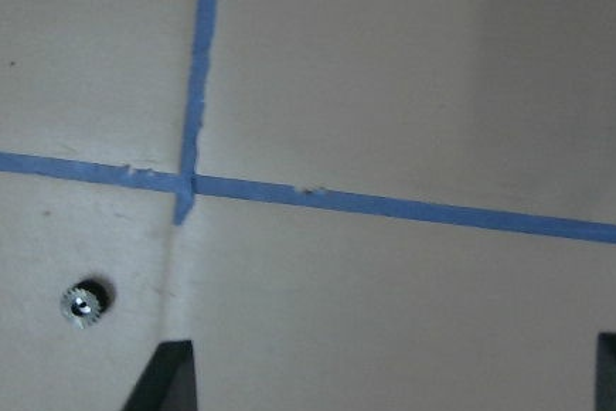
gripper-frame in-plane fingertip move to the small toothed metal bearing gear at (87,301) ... left: 15 centimetres, down: 6 centimetres
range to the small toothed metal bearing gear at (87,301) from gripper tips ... 24 centimetres
